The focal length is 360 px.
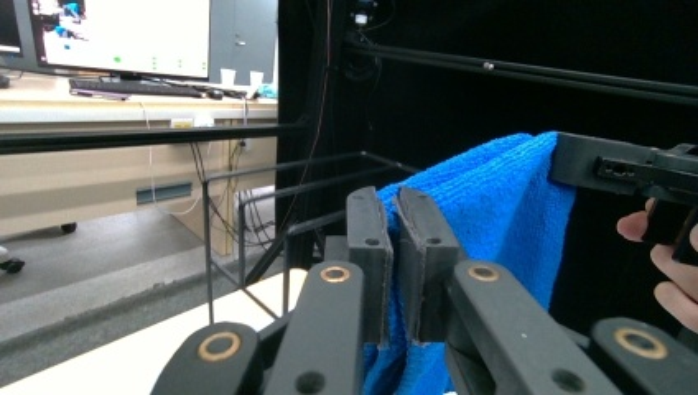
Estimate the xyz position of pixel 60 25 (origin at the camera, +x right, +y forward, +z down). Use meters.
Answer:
(-1.040, 1.275, -0.620)

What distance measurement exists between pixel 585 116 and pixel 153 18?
1.59 meters

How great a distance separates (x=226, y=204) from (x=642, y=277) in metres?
1.50

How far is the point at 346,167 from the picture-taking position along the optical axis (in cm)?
155.2

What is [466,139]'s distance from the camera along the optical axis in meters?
1.18

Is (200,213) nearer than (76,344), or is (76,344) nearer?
(76,344)

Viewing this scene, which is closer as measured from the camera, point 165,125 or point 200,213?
point 165,125

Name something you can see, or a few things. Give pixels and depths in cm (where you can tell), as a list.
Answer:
- black wire rack (247, 214)
- blue towel (494, 214): 16.0 cm

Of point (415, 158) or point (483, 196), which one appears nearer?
point (483, 196)

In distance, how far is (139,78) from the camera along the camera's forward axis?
1498 millimetres

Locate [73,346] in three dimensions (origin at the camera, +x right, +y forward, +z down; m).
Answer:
(-0.884, 1.133, 0.475)

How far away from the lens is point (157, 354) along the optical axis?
45.0cm

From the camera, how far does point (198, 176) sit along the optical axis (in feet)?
4.85

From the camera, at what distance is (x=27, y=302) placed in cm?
127.2

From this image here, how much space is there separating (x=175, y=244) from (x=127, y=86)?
76.3cm

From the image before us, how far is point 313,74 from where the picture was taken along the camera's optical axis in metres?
1.34

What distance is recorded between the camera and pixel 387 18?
128.3 centimetres

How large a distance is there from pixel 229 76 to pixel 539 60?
152.9 centimetres
